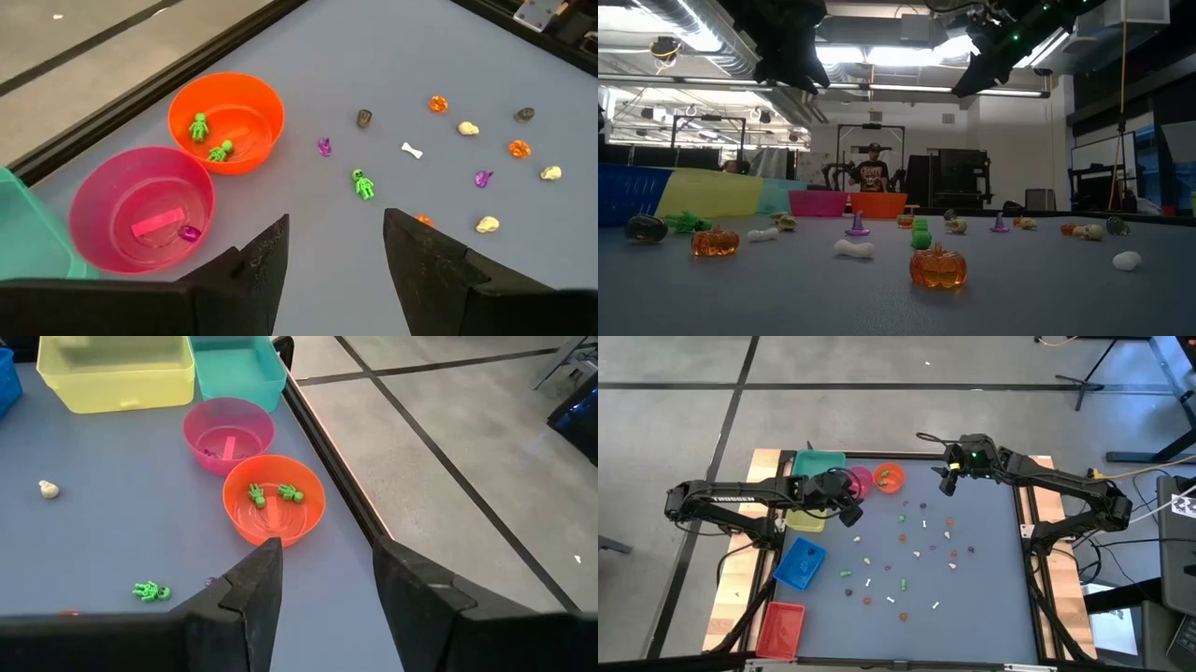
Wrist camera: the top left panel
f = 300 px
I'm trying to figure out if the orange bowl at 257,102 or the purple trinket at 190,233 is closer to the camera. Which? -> purple trinket
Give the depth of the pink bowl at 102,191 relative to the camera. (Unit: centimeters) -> 28.0
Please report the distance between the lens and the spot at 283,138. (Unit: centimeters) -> 36.0
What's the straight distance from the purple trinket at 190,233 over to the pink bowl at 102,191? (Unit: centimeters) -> 8.9
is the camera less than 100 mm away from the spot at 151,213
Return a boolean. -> False
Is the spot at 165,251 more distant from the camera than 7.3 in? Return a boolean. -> True
